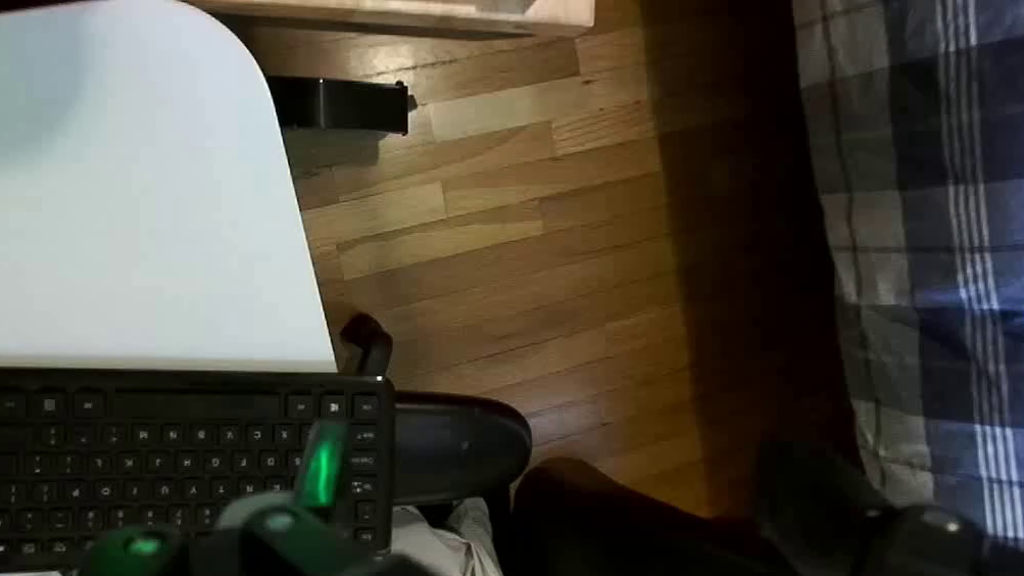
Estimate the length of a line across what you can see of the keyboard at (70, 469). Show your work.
True span ≈ 13.5 cm
Edge pixels: (70, 370), (70, 567)
Apparent span = 567 - 370 = 197 px
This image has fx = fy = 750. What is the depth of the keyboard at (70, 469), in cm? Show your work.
Depth = focal length * true span / apparent span = 750 * 13.5 / 197 = 51.4 cm
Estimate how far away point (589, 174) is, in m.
1.336
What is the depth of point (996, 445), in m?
0.964
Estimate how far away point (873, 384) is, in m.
1.086
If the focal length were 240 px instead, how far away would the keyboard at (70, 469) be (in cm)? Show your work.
Depth = focal length * true span / apparent span = 240 * 13.5 / 197 = 16.4 cm
